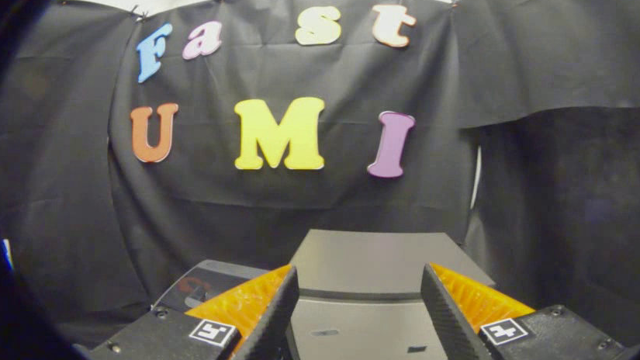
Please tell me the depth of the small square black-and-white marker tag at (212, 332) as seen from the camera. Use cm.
~6.9 cm.
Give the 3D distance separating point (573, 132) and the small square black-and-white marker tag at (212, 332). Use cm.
~71.9 cm.
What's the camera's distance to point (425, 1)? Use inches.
~32.8 in.
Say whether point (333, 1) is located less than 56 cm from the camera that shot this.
No.
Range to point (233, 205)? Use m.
~1.046 m.
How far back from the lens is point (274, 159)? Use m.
~0.993 m.
